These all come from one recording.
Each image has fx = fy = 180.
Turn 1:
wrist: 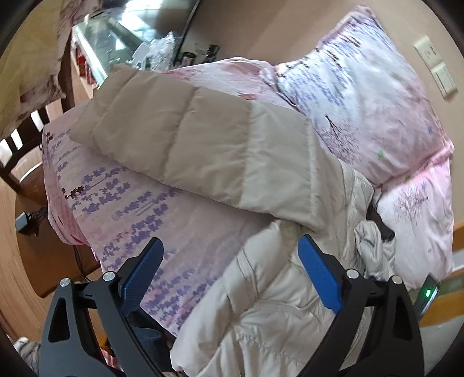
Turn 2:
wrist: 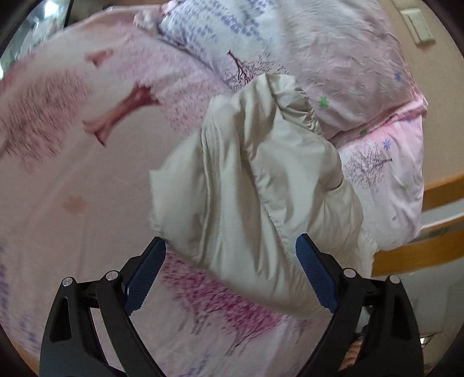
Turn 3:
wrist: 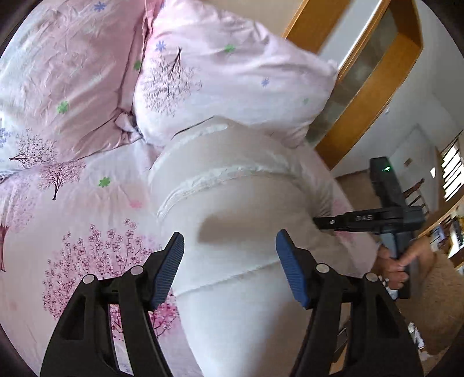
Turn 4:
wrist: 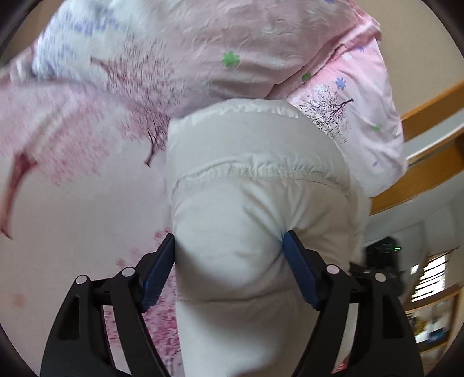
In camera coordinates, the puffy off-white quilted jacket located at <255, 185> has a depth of 4.4 in.
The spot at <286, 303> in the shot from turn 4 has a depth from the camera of 3.7 in.
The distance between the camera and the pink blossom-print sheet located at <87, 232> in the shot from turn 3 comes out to 8.2 in.
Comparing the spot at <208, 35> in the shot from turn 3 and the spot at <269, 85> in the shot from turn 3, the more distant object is the spot at <269, 85> in the shot from turn 3.
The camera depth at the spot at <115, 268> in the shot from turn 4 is 5.3 in.
